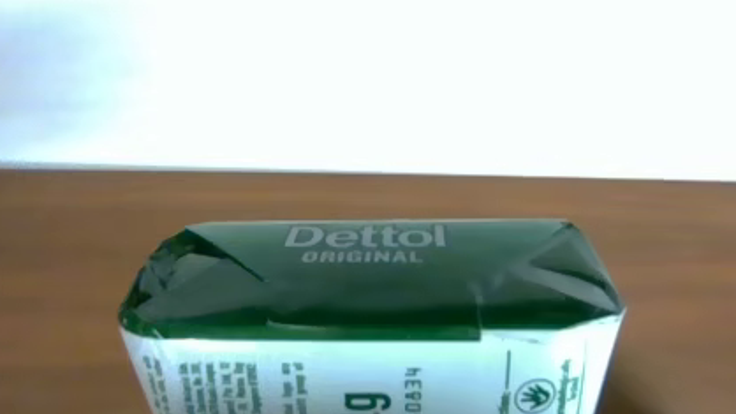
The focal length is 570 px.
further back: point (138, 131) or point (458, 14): point (138, 131)
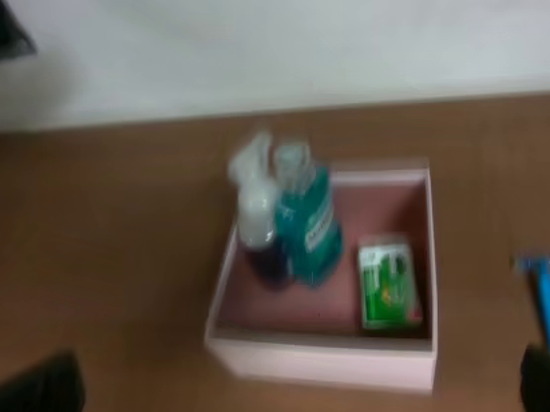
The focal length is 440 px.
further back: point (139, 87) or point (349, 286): point (139, 87)
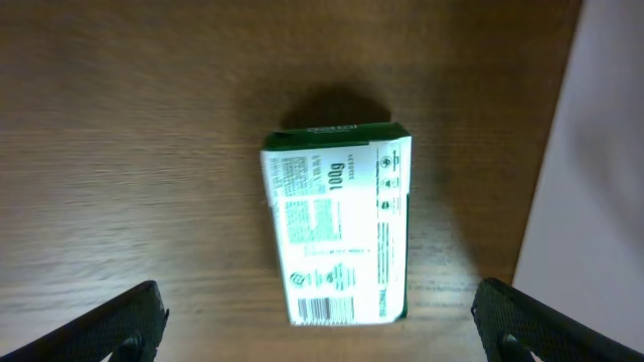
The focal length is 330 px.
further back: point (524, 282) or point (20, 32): point (524, 282)
